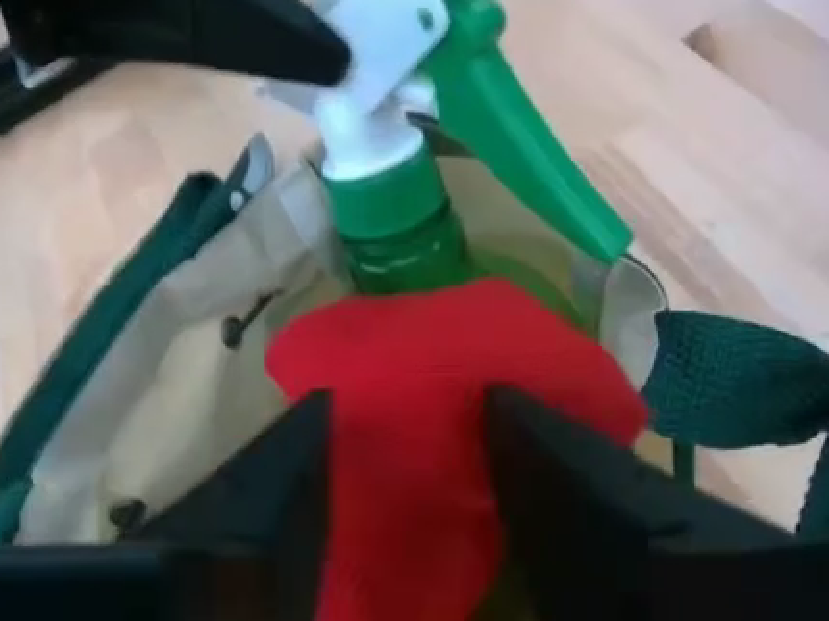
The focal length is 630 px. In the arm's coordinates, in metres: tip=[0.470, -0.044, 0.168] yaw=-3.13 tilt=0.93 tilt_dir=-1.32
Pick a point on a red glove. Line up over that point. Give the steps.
Red glove: pixel (447, 362)
Spot straight below the gripper: (403, 406)
Offset right in the image ≈ 0.009 m
Offset up in the image ≈ 0.006 m
Image right, in the arm's axes = (cos(yaw), sin(yaw)) = (cos(-3.13), sin(-3.13)) = (-1.000, -0.012)
Image up, in the arm's axes = (-sin(yaw), cos(yaw)) = (0.012, -1.000)
Move = offset right × image right + offset up × image up = 0.009 × (-1.000, -0.012) + 0.006 × (0.012, -1.000) = (-0.009, -0.006) m
Goal = tip + move = (0.470, -0.044) + (-0.009, -0.006) = (0.461, -0.050) m
Length of the move = √((-0.009)² + (-0.006)²) = 0.011 m
Lined up before the move (within 0.02 m)? 0.011 < 0.02, so yes
